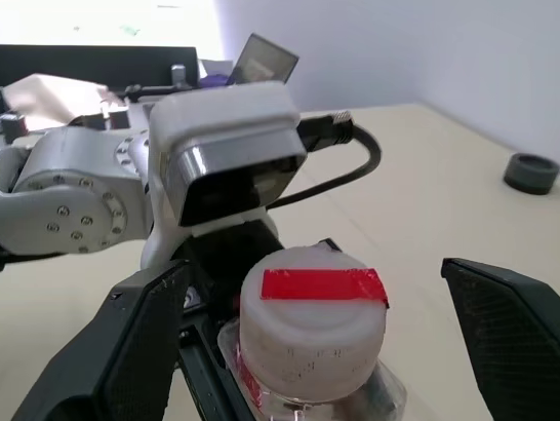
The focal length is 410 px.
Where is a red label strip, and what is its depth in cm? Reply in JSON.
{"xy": [287, 284], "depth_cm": 10.1}
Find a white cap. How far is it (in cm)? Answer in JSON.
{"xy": [313, 351], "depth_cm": 9.1}
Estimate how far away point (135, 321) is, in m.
0.070
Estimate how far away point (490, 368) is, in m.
0.082
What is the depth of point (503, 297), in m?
0.079
